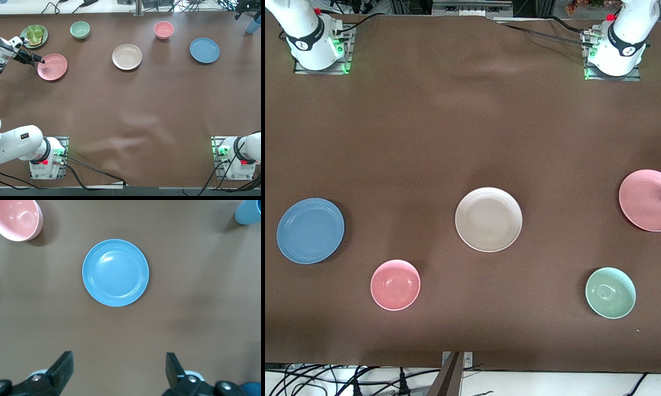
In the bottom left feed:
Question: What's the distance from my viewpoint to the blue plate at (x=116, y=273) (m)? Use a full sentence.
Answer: The camera's distance to the blue plate at (x=116, y=273) comes out to 0.486 m.

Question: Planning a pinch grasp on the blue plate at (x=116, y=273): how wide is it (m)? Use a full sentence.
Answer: The width of the blue plate at (x=116, y=273) is 0.201 m.

